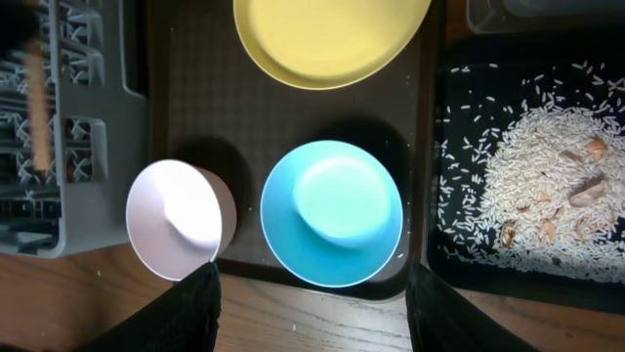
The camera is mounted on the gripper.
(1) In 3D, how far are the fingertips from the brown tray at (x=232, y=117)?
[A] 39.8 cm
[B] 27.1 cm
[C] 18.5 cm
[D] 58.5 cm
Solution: [B]
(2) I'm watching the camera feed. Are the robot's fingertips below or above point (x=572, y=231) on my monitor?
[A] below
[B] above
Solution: [A]
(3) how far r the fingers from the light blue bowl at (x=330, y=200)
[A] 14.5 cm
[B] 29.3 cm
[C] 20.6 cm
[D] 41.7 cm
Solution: [C]
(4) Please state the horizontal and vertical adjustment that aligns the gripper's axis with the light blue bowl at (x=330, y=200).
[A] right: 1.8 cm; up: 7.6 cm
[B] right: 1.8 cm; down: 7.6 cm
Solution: [B]
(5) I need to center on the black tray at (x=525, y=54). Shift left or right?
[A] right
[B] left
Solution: [A]
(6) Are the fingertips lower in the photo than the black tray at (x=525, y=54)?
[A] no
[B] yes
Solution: [B]
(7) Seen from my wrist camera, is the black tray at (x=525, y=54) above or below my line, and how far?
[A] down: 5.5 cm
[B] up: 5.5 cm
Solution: [B]
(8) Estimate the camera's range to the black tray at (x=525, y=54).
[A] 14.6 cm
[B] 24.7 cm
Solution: [B]
